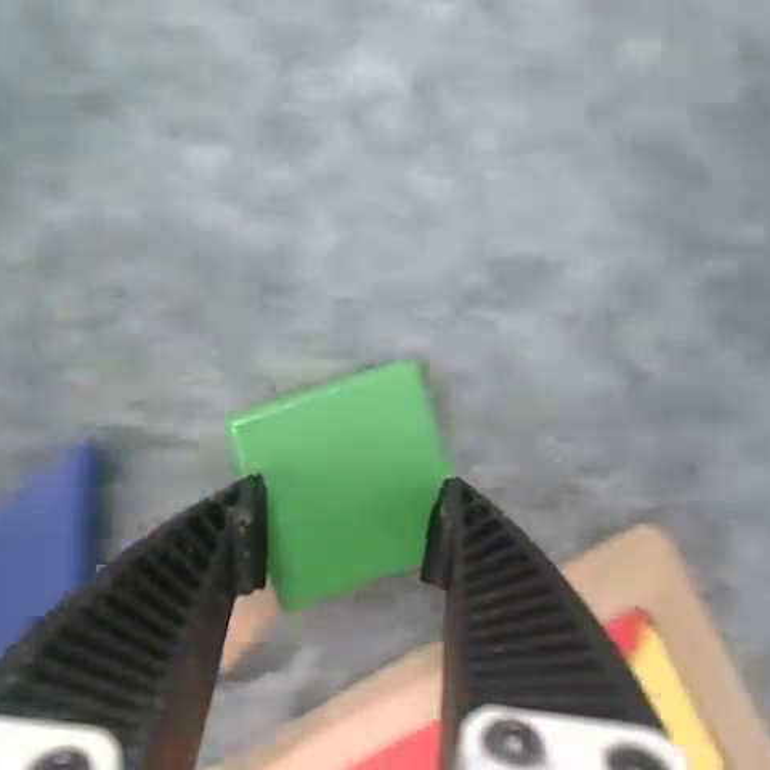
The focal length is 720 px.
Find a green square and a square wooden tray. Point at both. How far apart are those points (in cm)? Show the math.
Green square: at (350, 457), depth ≈ 12.6 cm
Square wooden tray: at (634, 570), depth ≈ 13.6 cm
Gap across the image ≈ 5.8 cm
Depth gap = 13.6 - 12.6 = 1.0 cm
Distance = sqrt(gap across the image^2 + depth gap^2) = sqrt(5.8^2 + 1.0^2) = 5.9 cm
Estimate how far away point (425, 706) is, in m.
0.14
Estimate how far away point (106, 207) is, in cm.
12.2
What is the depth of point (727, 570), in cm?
14.3
